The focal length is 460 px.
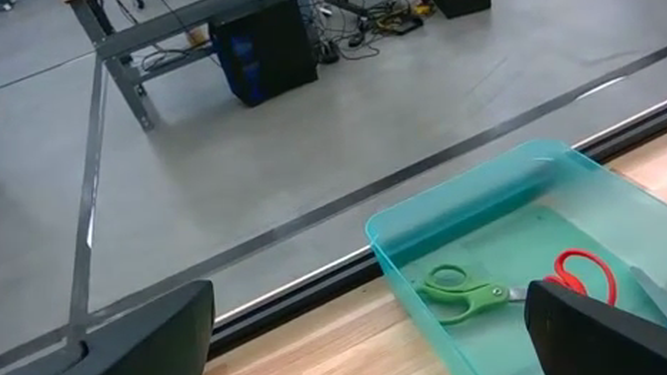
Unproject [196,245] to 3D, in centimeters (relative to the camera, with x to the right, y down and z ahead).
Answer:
(-56.8, 24.4, 190.1)

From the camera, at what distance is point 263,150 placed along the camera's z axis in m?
2.356

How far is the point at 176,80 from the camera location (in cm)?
332.5

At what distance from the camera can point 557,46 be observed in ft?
8.126

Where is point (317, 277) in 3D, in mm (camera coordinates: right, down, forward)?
(-14, 80, 405)

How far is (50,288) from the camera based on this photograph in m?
1.889

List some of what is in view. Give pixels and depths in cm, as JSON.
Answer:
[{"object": "green tray", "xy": [496, 228], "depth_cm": 41.9}]

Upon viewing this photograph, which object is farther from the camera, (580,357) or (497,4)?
(497,4)

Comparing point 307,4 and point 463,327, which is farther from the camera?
point 307,4

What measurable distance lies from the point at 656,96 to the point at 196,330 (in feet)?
7.709

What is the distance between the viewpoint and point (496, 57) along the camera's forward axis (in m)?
2.546

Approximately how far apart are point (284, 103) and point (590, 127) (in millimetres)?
1570

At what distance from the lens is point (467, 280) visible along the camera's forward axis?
373 millimetres

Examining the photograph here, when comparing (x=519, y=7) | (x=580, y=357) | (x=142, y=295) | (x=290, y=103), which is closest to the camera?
(x=580, y=357)

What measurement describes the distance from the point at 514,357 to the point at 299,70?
2576 mm

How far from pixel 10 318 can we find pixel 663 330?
224.1cm

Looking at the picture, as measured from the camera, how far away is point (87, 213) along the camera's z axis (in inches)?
89.89

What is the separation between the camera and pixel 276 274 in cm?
167.1
